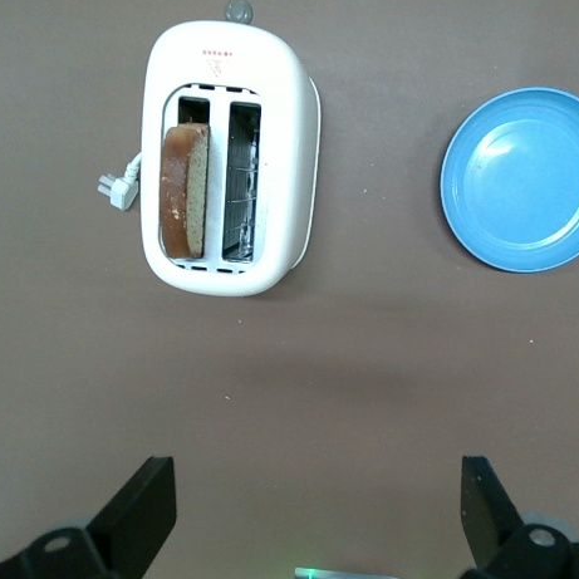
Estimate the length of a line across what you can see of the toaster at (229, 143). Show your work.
Physical size: about 21.6 cm
Edges: (222, 294), (236, 23)
Size in pixels = sqrt((236 - 222)^2 + (294 - 23)^2) = 271 px
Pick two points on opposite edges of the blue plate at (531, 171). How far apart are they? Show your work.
Physical size: about 19.8 cm
Edges: (531, 88), (531, 271)
Size in pixels = 271 - 88 = 183 px
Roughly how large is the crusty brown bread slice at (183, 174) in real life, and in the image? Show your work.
Physical size: about 9.9 cm
Edges: (179, 258), (186, 124)
Size in pixels = sqrt((186 - 179)^2 + (258 - 124)^2) = 134 px
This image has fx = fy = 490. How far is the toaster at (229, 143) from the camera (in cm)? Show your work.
Depth = focal length * physical size / size in pixels = 490 * 21.6 / 271 = 39.1 cm
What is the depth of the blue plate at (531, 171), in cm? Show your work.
Depth = focal length * physical size / size in pixels = 490 * 19.8 / 183 = 53.0 cm
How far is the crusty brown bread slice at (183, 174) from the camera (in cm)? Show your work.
Depth = focal length * physical size / size in pixels = 490 * 9.9 / 134 = 36.2 cm
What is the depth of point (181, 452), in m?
0.622
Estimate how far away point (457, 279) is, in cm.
57.4
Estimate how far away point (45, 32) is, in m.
0.524
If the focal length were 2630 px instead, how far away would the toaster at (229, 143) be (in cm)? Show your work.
Depth = focal length * physical size / size in pixels = 2630 * 21.6 / 271 = 209.6 cm
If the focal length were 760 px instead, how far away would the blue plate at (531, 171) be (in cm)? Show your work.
Depth = focal length * physical size / size in pixels = 760 * 19.8 / 183 = 82.2 cm
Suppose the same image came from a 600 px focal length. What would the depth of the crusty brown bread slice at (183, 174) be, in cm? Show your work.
Depth = focal length * physical size / size in pixels = 600 * 9.9 / 134 = 44.3 cm
